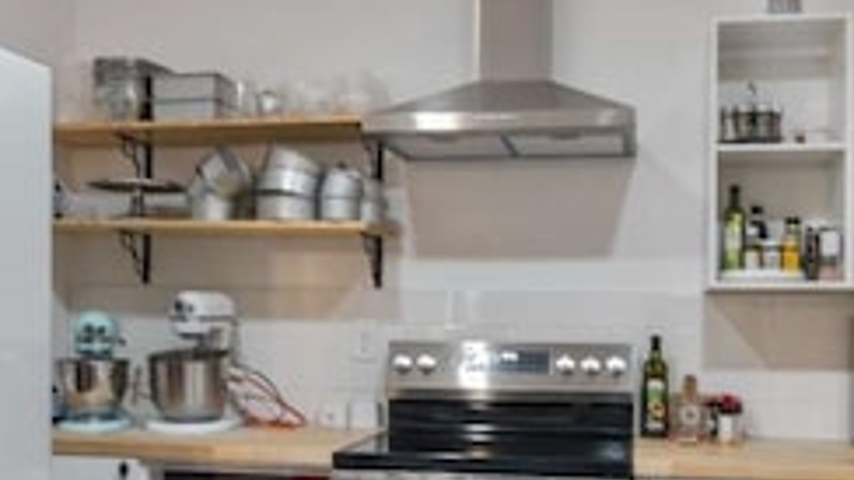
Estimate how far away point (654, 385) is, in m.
2.719
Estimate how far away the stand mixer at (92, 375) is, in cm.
279.9
